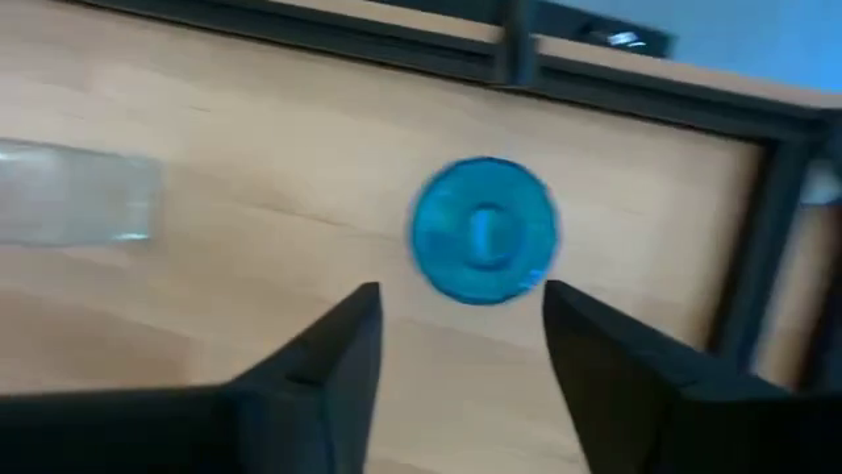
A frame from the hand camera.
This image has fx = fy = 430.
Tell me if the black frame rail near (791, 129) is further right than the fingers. yes
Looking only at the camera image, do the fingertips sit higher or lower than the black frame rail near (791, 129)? The fingertips are lower in the camera image.
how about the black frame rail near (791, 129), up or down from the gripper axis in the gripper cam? Shift up.
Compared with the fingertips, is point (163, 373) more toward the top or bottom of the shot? Point (163, 373) is closer to the bottom edge than the fingertips.
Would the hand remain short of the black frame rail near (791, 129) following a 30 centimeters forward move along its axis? no
